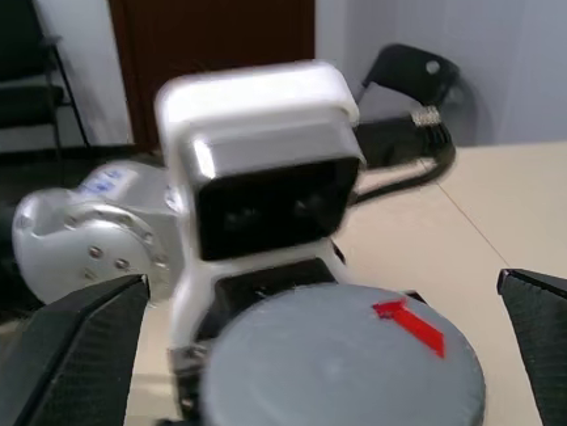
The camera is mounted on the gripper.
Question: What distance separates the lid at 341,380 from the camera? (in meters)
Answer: Around 0.075 meters.

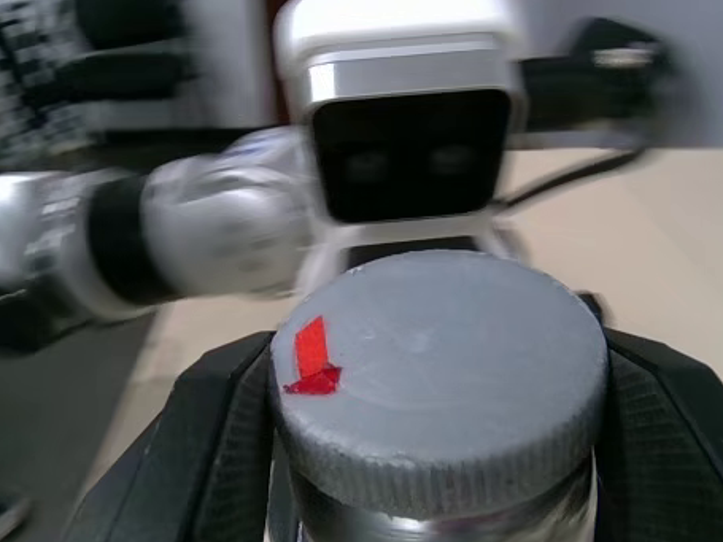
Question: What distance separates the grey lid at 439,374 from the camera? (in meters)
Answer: Around 0.082 meters.

